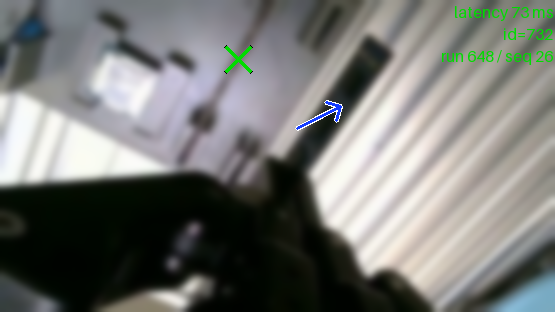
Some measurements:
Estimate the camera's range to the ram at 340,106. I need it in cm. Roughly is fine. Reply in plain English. Around 14 cm.
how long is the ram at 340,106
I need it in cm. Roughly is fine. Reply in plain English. I'd guess 5 cm.
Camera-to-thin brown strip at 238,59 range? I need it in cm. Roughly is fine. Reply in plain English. I'd say 28 cm.
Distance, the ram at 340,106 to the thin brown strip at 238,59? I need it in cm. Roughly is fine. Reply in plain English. Close to 16 cm.
